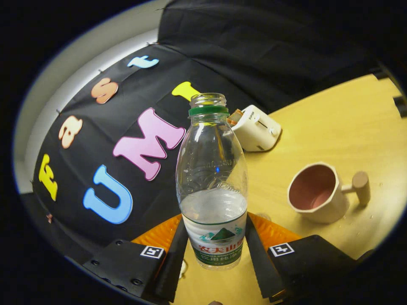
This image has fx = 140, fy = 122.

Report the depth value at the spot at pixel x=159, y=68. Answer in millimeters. 859 millimetres.
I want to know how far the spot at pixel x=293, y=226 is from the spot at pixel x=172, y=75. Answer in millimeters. 1137 millimetres.
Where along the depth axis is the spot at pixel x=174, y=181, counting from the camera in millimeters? 661 millimetres.
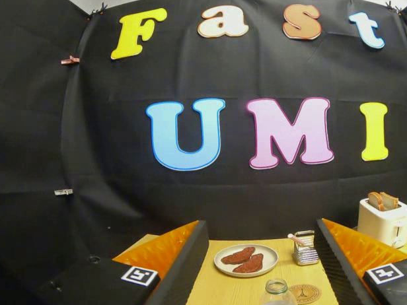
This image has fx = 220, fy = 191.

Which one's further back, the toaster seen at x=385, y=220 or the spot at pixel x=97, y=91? The spot at pixel x=97, y=91.
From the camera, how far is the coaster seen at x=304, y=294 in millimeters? 372 millimetres.
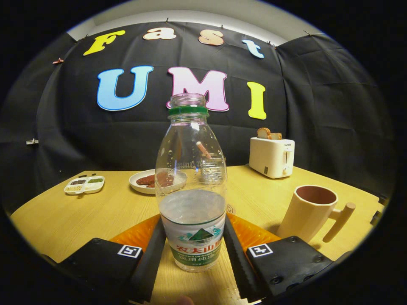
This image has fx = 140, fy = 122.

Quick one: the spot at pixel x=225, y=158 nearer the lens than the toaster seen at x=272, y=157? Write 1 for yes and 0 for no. 0
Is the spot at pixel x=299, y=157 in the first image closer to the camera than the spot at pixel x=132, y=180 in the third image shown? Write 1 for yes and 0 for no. 1
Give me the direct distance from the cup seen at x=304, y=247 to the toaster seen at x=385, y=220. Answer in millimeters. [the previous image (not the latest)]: 259 millimetres.
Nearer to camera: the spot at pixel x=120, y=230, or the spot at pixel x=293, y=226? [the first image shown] The spot at pixel x=293, y=226.
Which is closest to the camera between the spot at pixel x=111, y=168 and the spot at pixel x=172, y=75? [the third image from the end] The spot at pixel x=111, y=168.
